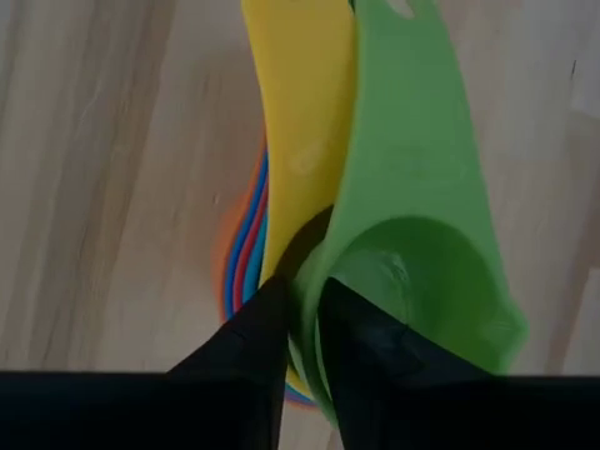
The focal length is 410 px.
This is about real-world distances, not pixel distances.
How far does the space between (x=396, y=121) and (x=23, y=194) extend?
0.132 m

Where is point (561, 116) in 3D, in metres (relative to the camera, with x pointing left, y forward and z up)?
(-0.137, 0.220, 0.057)

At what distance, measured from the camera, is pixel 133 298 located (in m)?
0.158

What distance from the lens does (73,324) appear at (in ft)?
0.497

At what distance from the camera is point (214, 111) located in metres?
0.160

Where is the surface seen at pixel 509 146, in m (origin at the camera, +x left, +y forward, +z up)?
(-0.105, 0.211, 0.039)

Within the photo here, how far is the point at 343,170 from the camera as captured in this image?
0.317 ft

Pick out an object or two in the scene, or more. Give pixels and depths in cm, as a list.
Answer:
- green cup [420, 214]: 10.2 cm
- yellow cup [303, 113]: 9.6 cm

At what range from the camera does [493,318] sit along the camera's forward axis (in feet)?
0.376

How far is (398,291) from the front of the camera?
12.4 centimetres

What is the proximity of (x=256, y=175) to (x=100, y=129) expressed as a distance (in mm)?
63

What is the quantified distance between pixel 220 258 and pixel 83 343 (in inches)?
2.51

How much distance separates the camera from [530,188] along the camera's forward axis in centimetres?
21.9

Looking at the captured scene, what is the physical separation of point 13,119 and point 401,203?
136 millimetres

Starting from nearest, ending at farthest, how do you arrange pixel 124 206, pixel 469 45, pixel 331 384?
pixel 331 384 < pixel 124 206 < pixel 469 45

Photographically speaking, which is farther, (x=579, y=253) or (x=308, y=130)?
(x=579, y=253)

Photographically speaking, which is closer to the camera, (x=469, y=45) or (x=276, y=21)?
(x=276, y=21)

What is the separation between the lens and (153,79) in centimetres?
15.1
